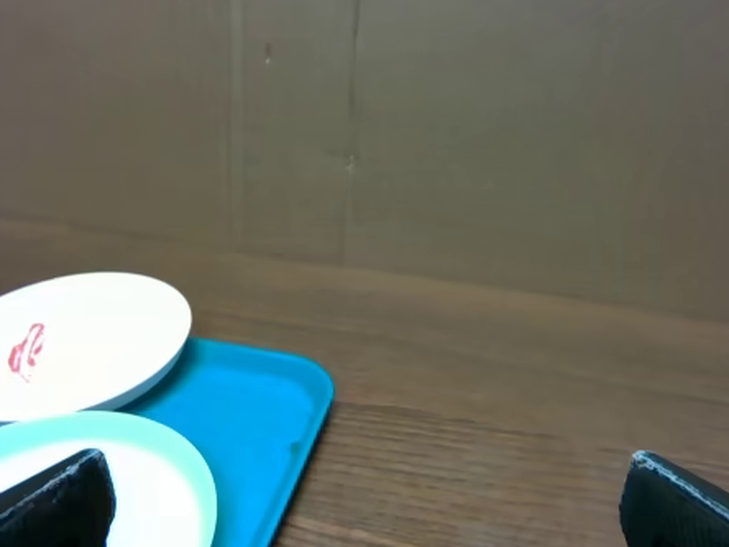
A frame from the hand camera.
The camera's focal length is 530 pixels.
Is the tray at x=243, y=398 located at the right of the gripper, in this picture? Nope
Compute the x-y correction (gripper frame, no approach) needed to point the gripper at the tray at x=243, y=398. 92 millimeters to the left; 173 millimeters down
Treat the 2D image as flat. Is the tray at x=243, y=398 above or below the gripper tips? Above
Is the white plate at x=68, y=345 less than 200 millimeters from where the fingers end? Nope
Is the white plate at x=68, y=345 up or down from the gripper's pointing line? Down
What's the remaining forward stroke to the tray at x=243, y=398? 255 millimeters
